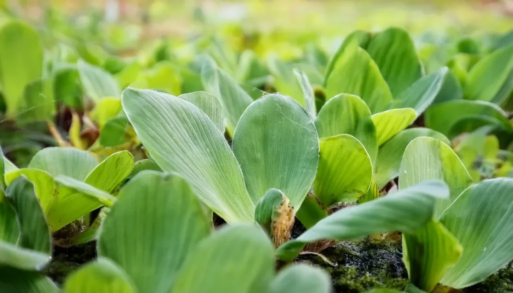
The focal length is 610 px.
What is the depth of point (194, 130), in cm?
30.3
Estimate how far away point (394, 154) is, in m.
0.395
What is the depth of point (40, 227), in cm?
27.7
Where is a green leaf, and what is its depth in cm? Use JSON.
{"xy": [372, 217], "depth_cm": 24.8}
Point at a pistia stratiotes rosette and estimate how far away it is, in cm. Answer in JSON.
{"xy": [255, 161], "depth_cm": 32.8}
